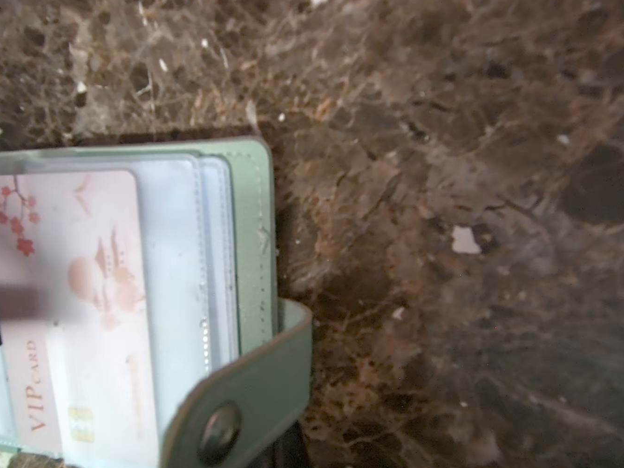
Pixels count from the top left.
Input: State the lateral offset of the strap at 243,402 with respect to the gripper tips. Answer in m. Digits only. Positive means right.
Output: -0.004
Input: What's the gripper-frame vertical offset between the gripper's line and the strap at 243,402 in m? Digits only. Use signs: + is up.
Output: 0.034
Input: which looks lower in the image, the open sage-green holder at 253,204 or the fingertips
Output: the fingertips
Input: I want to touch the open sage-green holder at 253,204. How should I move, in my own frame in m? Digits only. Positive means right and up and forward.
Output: (-0.003, 0.058, 0.017)
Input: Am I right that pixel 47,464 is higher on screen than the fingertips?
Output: no
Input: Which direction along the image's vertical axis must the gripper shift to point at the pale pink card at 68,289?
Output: up
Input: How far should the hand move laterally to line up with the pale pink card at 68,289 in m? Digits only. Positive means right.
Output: -0.061
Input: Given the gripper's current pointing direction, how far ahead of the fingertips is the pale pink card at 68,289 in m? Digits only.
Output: 0.019
